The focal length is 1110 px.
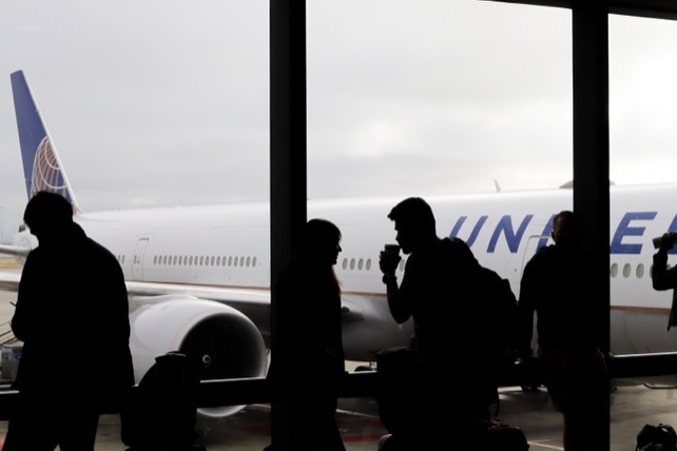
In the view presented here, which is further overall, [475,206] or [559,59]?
[475,206]

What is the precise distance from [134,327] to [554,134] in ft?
10.2

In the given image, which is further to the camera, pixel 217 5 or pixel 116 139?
pixel 116 139

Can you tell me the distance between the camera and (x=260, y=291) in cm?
987

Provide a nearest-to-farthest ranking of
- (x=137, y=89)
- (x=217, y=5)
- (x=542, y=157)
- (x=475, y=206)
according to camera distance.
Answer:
(x=217, y=5) → (x=137, y=89) → (x=542, y=157) → (x=475, y=206)

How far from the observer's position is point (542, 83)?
22.2 feet

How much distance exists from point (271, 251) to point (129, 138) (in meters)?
2.89

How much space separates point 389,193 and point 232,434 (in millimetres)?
2725

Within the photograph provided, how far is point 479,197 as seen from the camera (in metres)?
10.7

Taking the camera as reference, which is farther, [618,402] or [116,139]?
[618,402]

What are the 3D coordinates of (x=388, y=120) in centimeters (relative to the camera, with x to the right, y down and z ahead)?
(40, -83, 887)

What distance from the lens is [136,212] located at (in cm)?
1481

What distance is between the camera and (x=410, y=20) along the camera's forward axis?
18.9 ft

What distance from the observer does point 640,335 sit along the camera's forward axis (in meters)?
8.49

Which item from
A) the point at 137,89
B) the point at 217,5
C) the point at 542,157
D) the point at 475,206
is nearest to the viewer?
the point at 217,5

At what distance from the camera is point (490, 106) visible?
867cm

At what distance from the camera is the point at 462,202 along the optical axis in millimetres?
10691

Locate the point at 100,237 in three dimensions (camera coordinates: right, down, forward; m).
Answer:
(-3.17, 0.16, 14.72)

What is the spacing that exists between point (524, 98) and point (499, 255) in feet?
6.19

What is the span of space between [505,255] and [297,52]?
532 cm

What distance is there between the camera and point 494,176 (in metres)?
11.9

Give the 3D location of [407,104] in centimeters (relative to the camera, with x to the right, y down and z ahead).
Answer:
(54, -95, 879)

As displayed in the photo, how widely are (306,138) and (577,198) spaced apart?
1.58m
